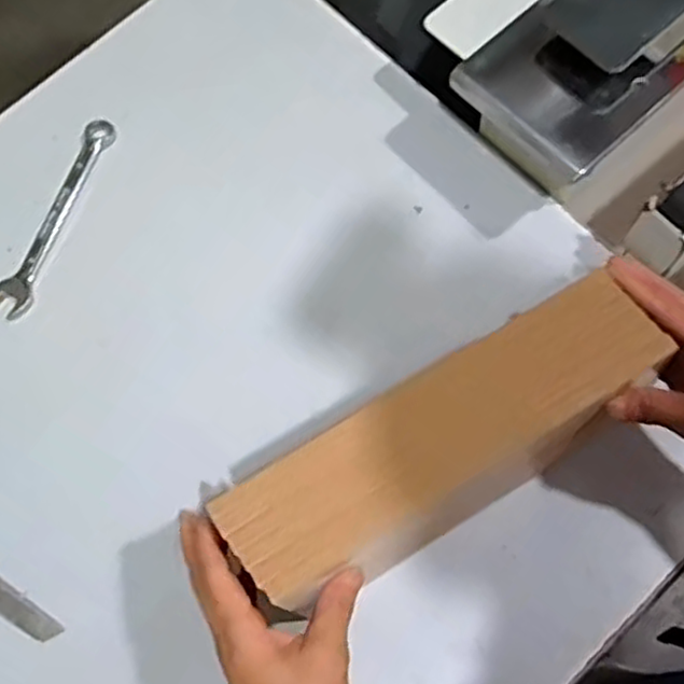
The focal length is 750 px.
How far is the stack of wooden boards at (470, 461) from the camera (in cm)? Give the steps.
Opposite edges: (242, 571), (648, 316)
Real size ≈ 30.7 cm
Apparent size = √((648 - 242)² + (571 - 316)²) = 479 px
Distance from the camera = focal length · real size / apparent size = 750 · 30.7 / 479 = 48.1 cm
